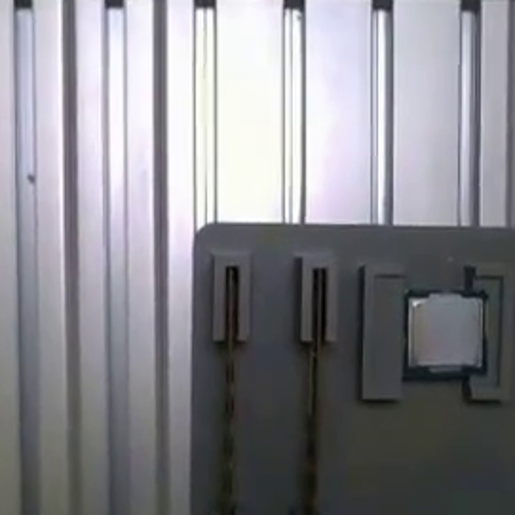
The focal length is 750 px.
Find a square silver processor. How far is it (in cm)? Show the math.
Position in the image: (443, 318)
Opposite edges: (445, 293), (445, 371)
Size in the image = 371 - 293 = 78 px
Actual size ≈ 3.3 cm
Distance from the camera = focal length × actual size / size in the image = 750 × 3.3 / 78 = 31.7 cm
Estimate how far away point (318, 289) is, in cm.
30.9
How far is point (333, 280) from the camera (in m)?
0.306
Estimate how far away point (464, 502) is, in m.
0.332
